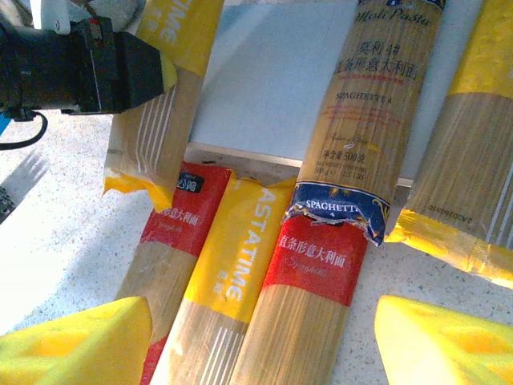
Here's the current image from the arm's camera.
Pushing the yellow pack at <240, 257> away from the red pack at <317, 265>: right or left, camera view?
1: left 2: right
1

If you cut the photo vertically between the red pack at <317, 265> and the yellow pack at <240, 257>, would the yellow pack at <240, 257> be on the right-hand piece?
1: yes 2: no
2

